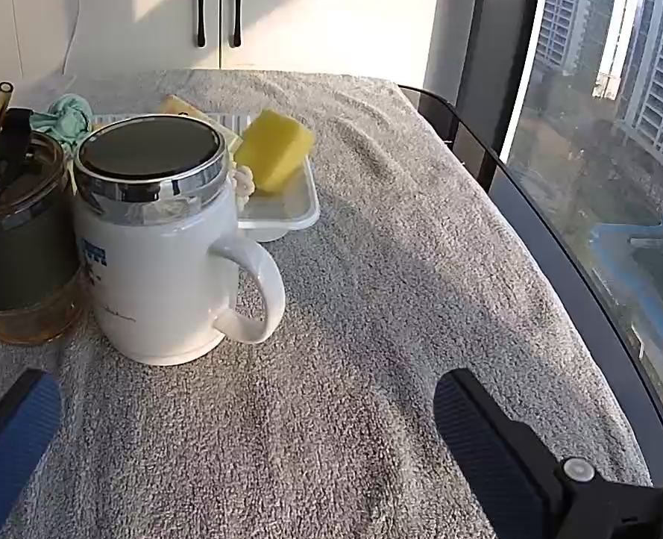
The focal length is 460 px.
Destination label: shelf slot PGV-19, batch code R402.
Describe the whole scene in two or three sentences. A table covered with a grey cloth holds a lidded white mug, a dark jar-like container and a clear-white tray with yellow and pale items in it. Pale cupboard doors stand behind the table, and a window on the right looks out on tall buildings. Two dark gripper jaws reach in from the lower edges of the photo.
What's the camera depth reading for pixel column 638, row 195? 78.7 centimeters.
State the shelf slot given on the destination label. The shelf slot is PGV-19.
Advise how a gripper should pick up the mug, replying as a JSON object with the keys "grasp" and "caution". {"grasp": "Close the jaws gently around the handle or the body and lift straight up", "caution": "Keep it upright in case there is liquid inside, and avoid bumping the jar beside it"}
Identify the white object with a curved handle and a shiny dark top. It is a white mug with a shiny, silver-rimmed lid.
